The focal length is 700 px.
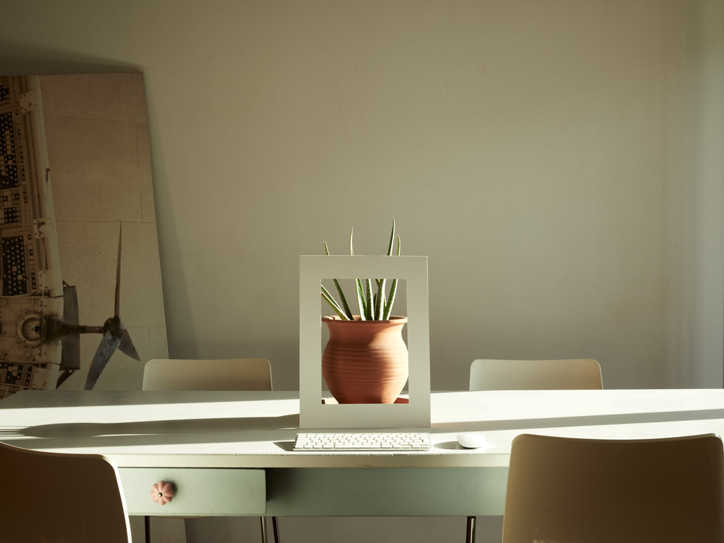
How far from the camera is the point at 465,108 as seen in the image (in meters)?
3.13

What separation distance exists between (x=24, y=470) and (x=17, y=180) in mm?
2000

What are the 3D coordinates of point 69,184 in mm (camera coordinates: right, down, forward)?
(-1282, -382, 3085)

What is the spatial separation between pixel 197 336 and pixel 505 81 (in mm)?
1810

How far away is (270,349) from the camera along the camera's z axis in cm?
321

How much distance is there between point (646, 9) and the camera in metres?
3.07

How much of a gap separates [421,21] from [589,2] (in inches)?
29.6

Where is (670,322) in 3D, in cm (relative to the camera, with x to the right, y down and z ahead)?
(138, 23, 311)

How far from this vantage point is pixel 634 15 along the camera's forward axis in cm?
307

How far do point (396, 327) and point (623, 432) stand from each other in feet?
2.10

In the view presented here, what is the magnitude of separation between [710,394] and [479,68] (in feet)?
5.53

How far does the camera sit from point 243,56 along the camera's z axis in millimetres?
3173

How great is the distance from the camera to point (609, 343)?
3.13 meters

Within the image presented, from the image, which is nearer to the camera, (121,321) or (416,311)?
(416,311)

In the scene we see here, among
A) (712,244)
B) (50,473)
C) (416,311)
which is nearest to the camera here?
(50,473)

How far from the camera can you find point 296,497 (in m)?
1.59

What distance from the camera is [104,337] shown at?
308 centimetres

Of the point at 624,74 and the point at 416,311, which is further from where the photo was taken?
the point at 624,74

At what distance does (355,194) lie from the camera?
3169mm

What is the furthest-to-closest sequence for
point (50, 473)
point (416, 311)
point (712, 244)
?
point (712, 244) > point (416, 311) > point (50, 473)

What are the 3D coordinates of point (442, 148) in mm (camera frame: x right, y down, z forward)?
(360, -550, 3140)

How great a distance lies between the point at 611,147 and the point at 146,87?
82.8 inches

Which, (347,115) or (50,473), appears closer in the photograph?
(50,473)
